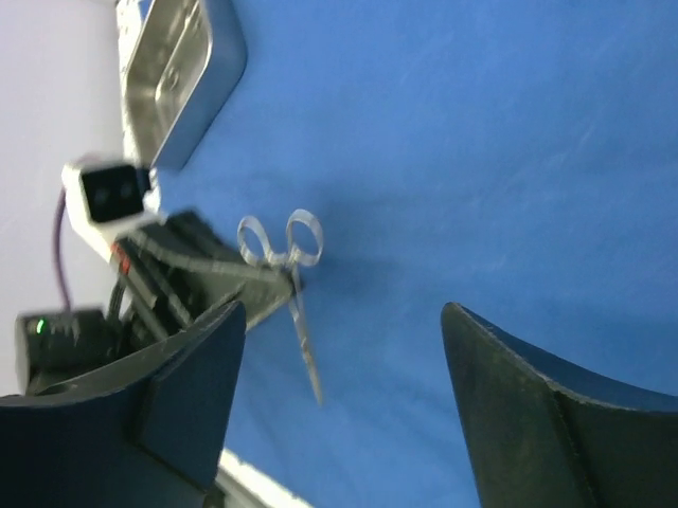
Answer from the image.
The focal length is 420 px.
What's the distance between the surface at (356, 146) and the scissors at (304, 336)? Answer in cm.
Roughly 17.5cm in a straight line.
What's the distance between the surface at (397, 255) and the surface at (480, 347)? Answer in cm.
Roughly 19.8cm in a straight line.
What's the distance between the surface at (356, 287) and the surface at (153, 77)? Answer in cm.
Roughly 47.8cm in a straight line.
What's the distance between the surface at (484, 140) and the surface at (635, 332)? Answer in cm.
Roughly 13.3cm in a straight line.
